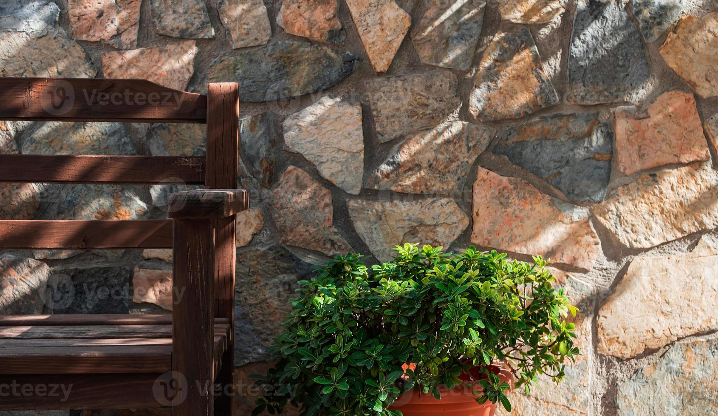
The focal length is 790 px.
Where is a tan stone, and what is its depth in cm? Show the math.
Pixel: (530, 221)
Edge pixels: (474, 197), (599, 251)
Span in the image = sqrt((599 - 474)**2 + (251 - 197)**2) = 136 px
True span ~ 36.0 cm
Distance = focal length * true span / span in the image = 790 * 36.0 / 136 = 209.1 cm
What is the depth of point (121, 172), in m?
1.851
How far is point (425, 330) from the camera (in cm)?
172.6
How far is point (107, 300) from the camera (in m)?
2.118
